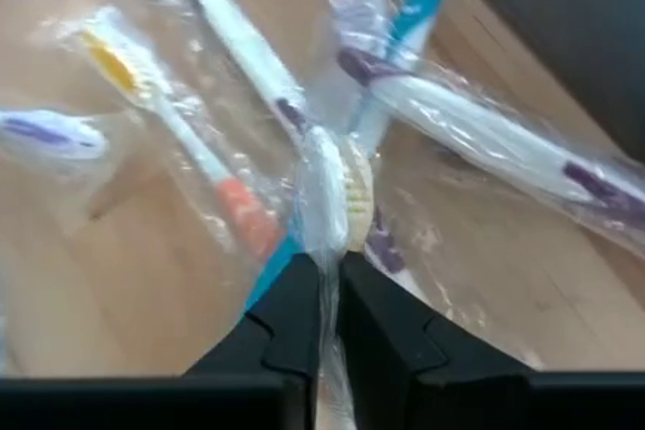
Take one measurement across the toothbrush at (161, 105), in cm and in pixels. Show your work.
True size ~ 9.4 cm
Edges: (91, 21), (275, 240)
Apparent size = sqrt((275 - 91)**2 + (240 - 21)**2) = 286 px
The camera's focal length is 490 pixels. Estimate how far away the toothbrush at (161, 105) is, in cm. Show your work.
Distance from the camera = focal length * true size / apparent size = 490 * 9.4 / 286 = 16.1 cm
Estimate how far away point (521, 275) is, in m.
0.138
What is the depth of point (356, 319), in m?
0.083
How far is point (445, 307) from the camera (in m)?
0.139
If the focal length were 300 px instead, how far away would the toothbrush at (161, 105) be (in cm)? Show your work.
Distance from the camera = focal length * true size / apparent size = 300 * 9.4 / 286 = 9.9 cm
